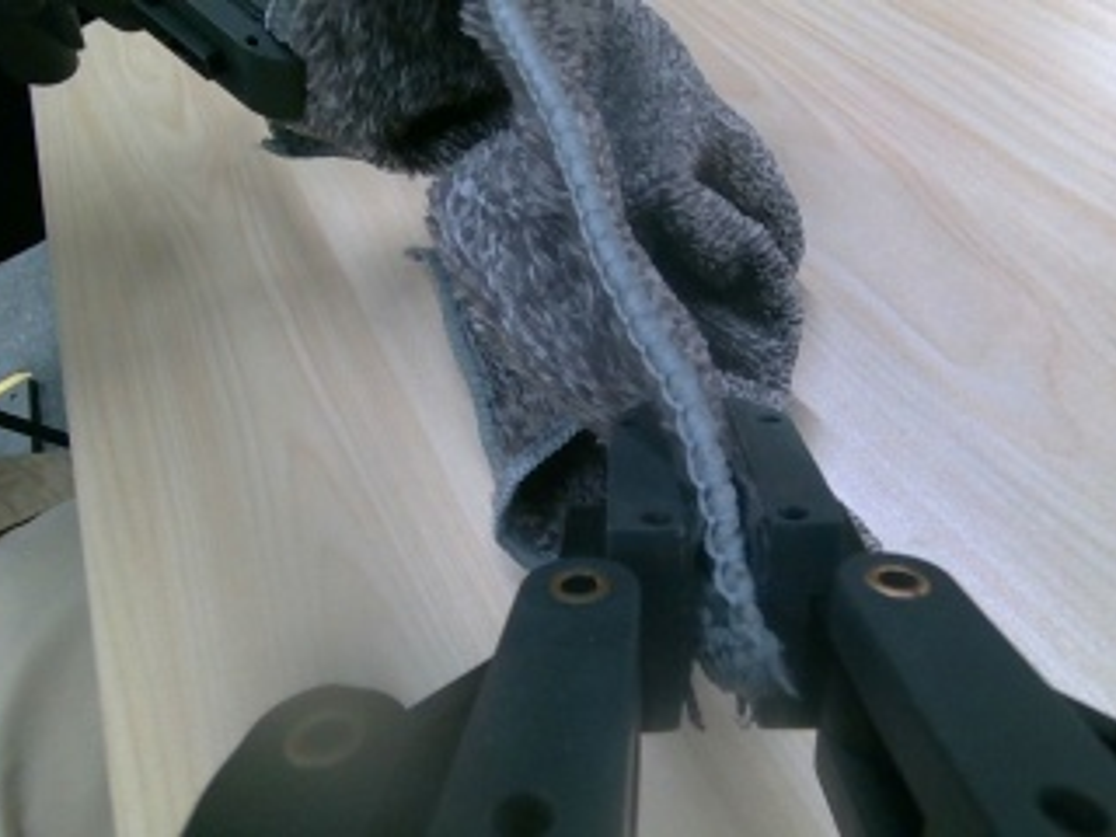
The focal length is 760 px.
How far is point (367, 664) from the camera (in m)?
0.186
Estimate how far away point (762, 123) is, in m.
0.249
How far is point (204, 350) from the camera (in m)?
0.264
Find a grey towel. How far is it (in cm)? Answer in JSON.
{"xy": [650, 287], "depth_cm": 10.5}
